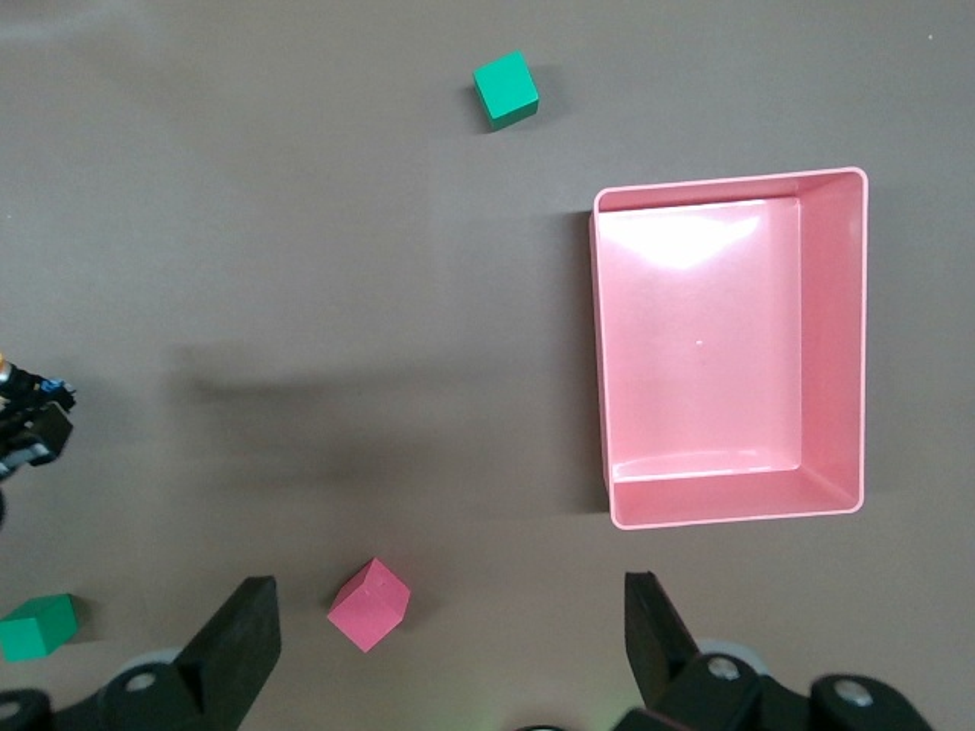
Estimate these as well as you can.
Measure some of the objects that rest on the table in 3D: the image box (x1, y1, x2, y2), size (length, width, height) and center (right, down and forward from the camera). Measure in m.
green cube: [474, 50, 539, 131], [0.054, 0.052, 0.043], [0.018, -0.267, 0.580] m
pink cube: [328, 559, 410, 652], [0.068, 0.067, 0.063], [-0.130, 0.260, 0.661] m
pink plastic bin: [591, 168, 867, 528], [0.329, 0.242, 0.084], [0.236, -0.015, 0.593] m

